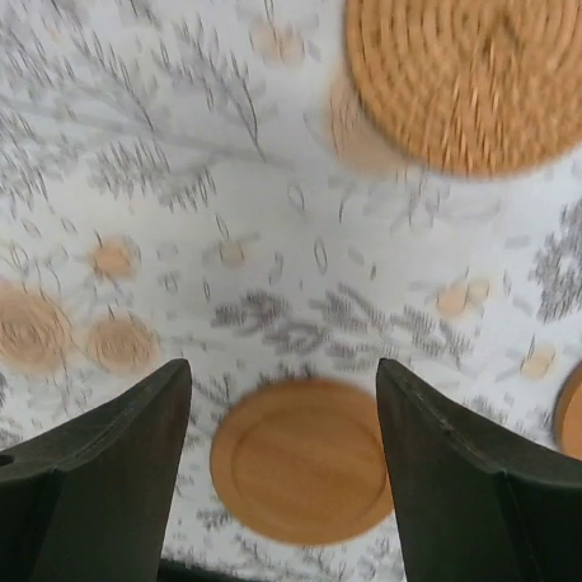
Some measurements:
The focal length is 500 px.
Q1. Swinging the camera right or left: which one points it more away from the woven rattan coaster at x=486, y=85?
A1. Left.

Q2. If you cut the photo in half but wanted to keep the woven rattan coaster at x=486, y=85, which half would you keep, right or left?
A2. Right.

